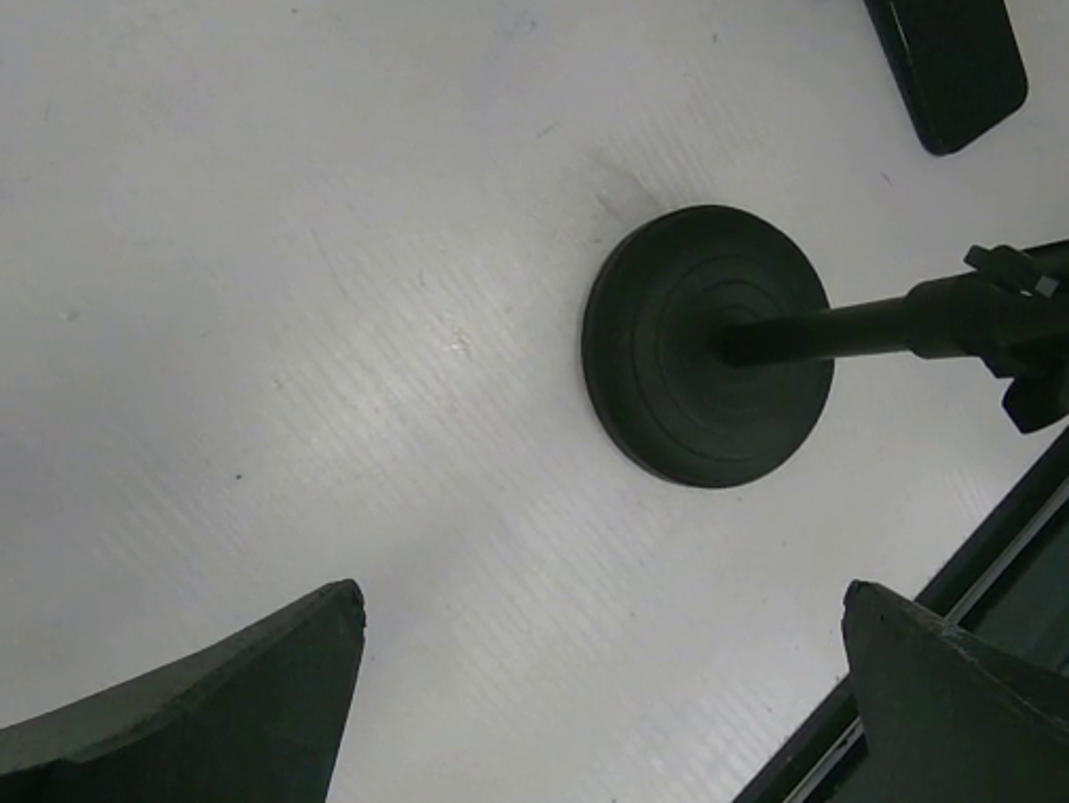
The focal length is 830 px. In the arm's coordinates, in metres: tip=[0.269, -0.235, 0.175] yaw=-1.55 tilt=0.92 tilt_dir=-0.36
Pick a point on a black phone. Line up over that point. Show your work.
Black phone: pixel (947, 36)
Where the gripper would land: (405, 529)
Gap right in the picture ≈ 0.243 m
Gap up in the picture ≈ 0.216 m
Picture right, in the arm's axes = (cos(yaw), sin(yaw)) = (cos(-1.55), sin(-1.55)) = (0.021, -1.000)
Picture up, in the arm's axes = (-sin(yaw), cos(yaw)) = (1.000, 0.021)
Move = gap right × picture right + gap up × picture up = 0.243 × (0.021, -1.000) + 0.216 × (1.000, 0.021) = (0.221, -0.238) m
Goal = tip + move = (0.269, -0.235) + (0.221, -0.238) = (0.490, -0.473) m
Length of the move = √(0.221² + (-0.238)²) = 0.325 m
Lined up before the move (within 0.02 m)? 0.325 ≥ 0.02, so no
